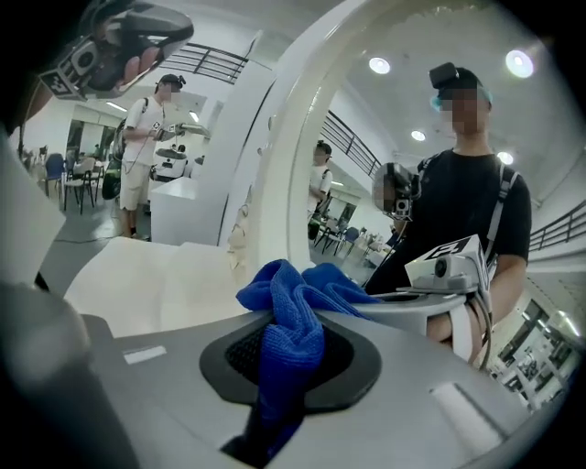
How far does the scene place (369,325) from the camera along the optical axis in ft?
0.217

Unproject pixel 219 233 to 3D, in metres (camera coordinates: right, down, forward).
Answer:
(-0.588, -0.035, 1.038)

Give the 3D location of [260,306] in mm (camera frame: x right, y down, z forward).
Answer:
(-24, 52, 96)

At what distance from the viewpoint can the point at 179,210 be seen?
2.801 ft

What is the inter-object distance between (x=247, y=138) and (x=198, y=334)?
113.4cm

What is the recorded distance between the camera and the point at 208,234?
1006mm

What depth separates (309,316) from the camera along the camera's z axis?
0.077 m

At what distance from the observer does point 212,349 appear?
0.044 m

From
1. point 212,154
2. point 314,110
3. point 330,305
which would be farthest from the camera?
point 212,154

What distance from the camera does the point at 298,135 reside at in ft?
0.588

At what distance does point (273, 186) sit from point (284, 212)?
3.8cm

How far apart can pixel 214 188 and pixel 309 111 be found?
95.5 cm

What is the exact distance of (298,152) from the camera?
18.4cm

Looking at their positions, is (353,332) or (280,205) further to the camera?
(280,205)

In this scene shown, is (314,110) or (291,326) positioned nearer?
(291,326)

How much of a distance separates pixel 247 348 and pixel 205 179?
1.102 m

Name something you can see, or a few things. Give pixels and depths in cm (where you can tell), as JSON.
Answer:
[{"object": "mirror", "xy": [385, 110]}, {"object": "cloth", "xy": [298, 301], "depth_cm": 8.6}]

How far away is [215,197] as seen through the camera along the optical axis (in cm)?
92.9
